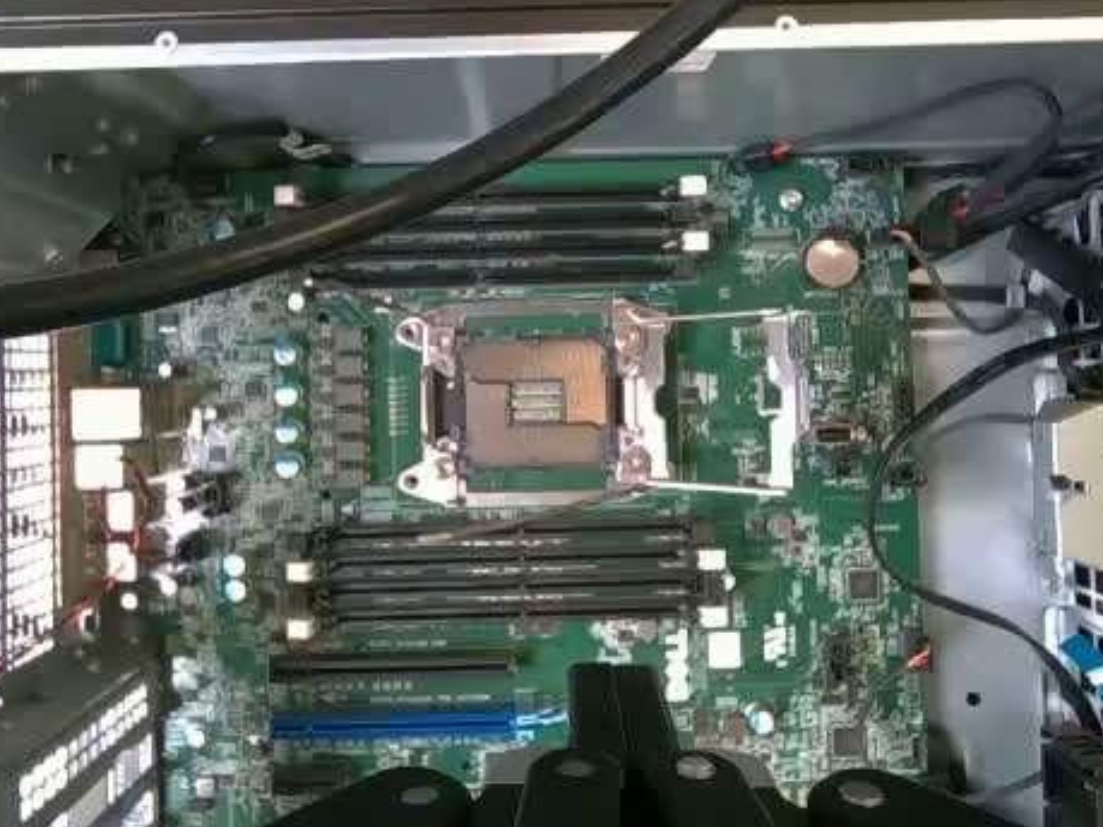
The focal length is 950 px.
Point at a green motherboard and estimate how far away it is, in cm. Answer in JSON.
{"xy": [561, 424], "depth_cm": 35.5}
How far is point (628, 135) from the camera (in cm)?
33.1
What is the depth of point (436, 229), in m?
0.36
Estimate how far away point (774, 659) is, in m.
0.35
